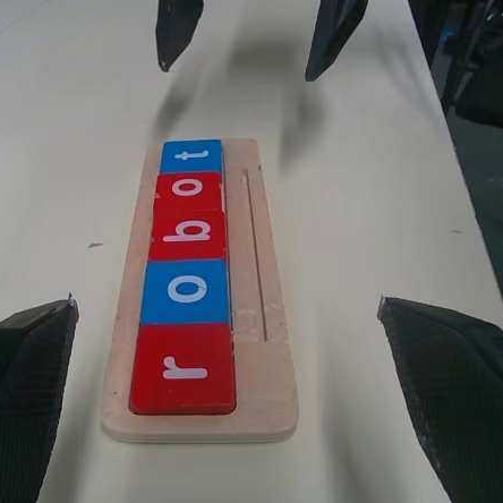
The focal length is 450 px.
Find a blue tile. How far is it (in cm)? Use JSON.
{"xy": [185, 291], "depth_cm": 14.6}
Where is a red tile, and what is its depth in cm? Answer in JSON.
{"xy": [185, 361], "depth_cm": 12.7}
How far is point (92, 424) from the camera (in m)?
0.13
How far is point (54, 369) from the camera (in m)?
0.09
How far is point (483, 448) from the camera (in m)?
0.07
